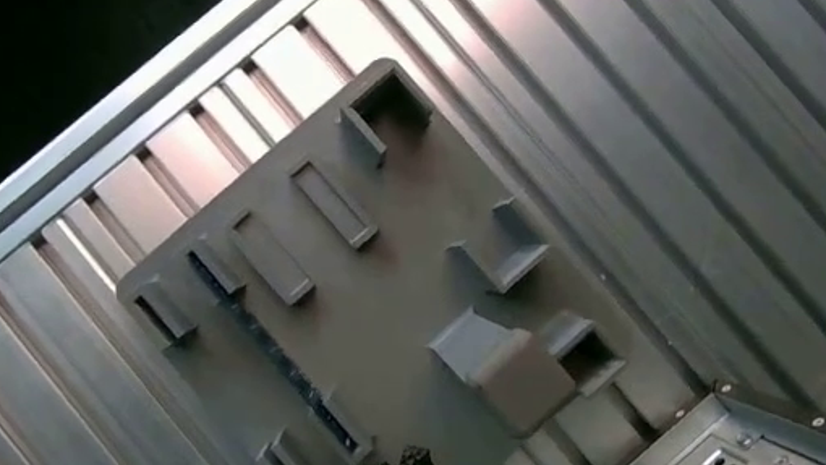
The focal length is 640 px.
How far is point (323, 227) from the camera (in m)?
0.362
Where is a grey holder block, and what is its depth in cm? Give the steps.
Position in the image: (501, 362)
Opposite edges: (479, 392), (534, 337)
Size in pixels = √((534 − 479)² + (392 − 337)²) = 78 px
Real size ≈ 2.7 cm
Depth = focal length × real size ÷ size in pixels = 640 × 2.7 ÷ 78 = 22.2 cm
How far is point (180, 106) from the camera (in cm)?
37.3
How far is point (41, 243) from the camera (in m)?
0.372
